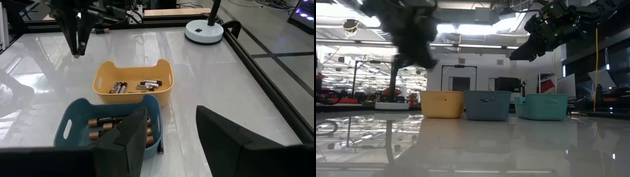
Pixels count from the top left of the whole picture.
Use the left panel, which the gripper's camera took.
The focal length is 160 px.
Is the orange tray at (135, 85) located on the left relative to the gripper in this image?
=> Yes
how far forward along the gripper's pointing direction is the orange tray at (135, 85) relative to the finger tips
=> 10.2 inches
